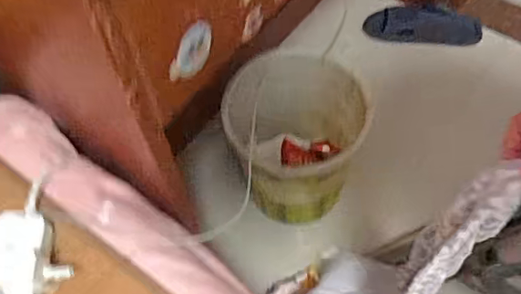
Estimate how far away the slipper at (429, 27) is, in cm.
128.0
